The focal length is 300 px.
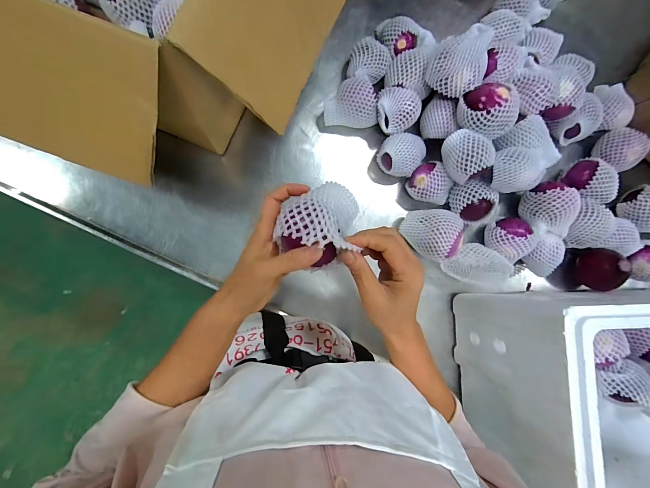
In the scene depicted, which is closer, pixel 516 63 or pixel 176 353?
pixel 176 353

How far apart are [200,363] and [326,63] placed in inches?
22.05

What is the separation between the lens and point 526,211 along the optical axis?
1.838 ft

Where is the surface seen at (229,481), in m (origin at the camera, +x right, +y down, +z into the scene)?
(-0.057, 0.142, 0.178)

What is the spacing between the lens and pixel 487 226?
568 mm

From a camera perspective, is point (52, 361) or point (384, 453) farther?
point (52, 361)

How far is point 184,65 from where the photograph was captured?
12.17 inches

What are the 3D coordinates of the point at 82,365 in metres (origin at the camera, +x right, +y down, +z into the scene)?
(-0.982, 0.493, 1.207)

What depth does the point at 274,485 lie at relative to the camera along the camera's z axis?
17.5cm

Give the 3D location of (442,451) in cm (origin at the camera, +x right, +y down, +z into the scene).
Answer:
(9.0, 15.9, 22.9)

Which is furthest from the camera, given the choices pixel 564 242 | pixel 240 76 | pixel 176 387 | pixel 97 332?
pixel 97 332

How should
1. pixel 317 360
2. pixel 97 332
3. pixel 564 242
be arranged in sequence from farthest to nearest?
pixel 97 332
pixel 564 242
pixel 317 360

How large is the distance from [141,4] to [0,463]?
1860 mm

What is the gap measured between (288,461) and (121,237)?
48.0 centimetres

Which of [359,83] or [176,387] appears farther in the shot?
[359,83]

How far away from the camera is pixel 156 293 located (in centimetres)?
125.5

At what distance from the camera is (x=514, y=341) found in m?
0.43

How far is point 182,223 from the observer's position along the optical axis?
0.53 m

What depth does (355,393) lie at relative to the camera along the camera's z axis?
0.28 meters

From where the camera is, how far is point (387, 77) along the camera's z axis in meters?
0.54

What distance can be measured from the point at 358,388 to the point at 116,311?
4.349ft

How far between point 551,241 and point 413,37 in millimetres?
448

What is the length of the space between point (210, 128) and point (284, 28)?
18.1cm
